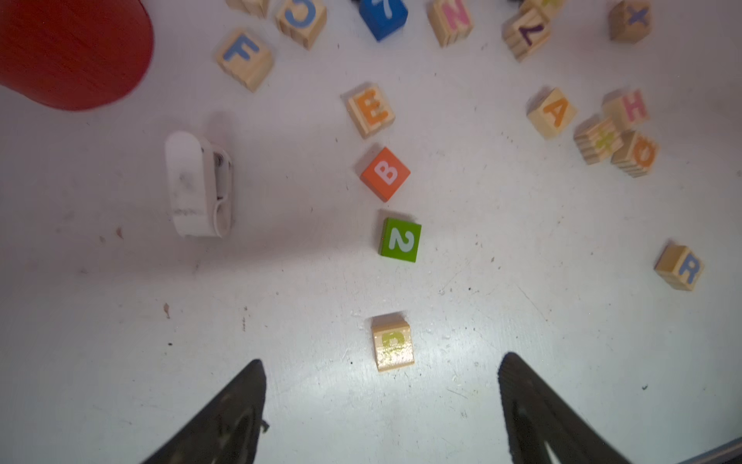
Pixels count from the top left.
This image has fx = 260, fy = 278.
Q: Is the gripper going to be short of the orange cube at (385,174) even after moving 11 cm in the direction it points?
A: Yes.
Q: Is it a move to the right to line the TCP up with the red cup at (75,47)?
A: No.
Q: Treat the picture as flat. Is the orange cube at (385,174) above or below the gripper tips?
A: Above.
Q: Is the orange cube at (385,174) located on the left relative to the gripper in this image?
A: No.
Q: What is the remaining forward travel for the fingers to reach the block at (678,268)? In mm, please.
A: 138 mm.
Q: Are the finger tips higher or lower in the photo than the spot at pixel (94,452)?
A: Higher.
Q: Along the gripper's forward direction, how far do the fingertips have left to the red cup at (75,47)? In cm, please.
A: 12.1 cm.
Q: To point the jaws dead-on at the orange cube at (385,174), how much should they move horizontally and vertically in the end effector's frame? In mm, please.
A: Right by 11 mm / up by 29 mm.
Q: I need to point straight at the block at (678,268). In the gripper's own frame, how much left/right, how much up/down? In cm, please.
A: Right by 28.8 cm / down by 5.3 cm.
